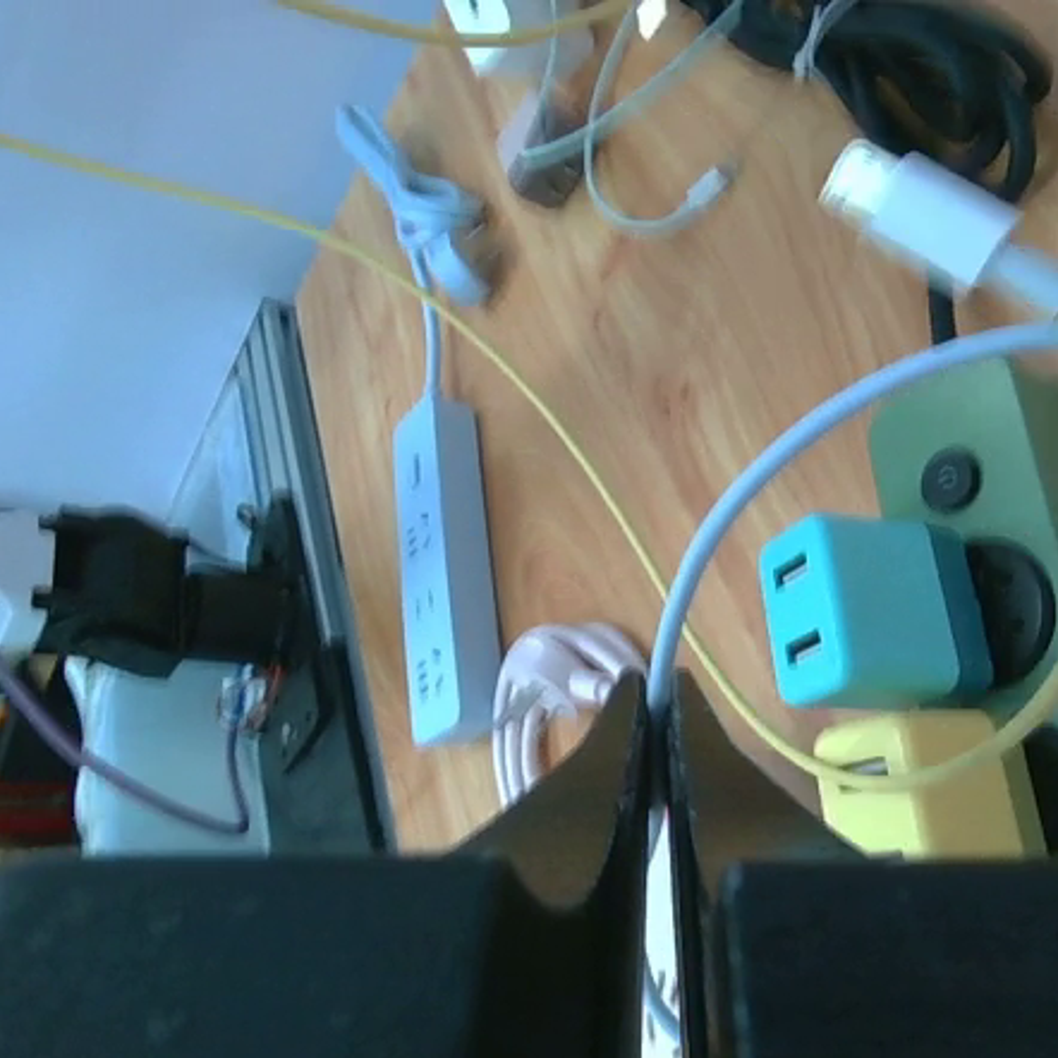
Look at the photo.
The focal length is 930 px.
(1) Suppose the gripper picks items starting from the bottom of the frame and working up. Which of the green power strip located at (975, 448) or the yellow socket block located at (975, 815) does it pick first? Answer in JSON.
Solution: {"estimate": "the yellow socket block"}
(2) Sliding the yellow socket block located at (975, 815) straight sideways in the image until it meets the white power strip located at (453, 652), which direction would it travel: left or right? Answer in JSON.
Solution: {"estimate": "left"}
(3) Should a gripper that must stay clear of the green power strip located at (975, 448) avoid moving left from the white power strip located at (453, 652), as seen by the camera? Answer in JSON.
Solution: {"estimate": "no"}
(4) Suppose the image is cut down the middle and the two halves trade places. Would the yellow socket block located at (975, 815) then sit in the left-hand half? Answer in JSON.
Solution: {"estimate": "yes"}
